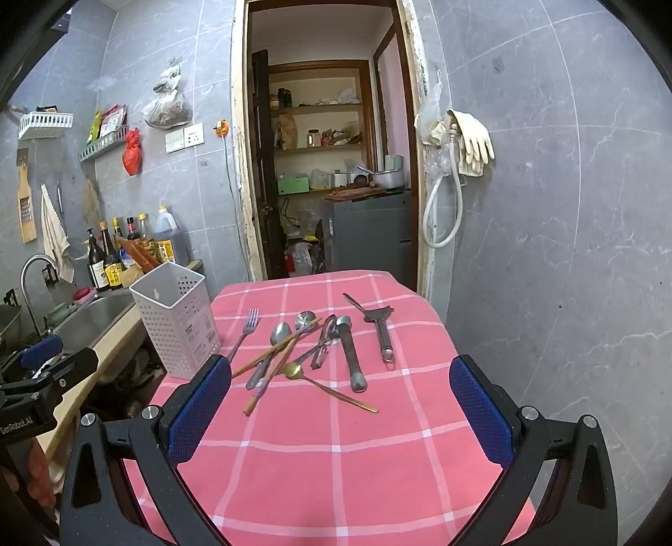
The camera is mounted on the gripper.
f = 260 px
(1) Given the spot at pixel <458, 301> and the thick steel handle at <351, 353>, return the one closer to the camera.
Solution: The thick steel handle at <351, 353>
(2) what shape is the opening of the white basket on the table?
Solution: roughly rectangular
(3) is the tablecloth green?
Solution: no, it's pink with white lines.
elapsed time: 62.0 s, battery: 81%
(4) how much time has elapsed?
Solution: 62.0 s
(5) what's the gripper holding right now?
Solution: it isn't holding anything, the space between its blue pads is empty.
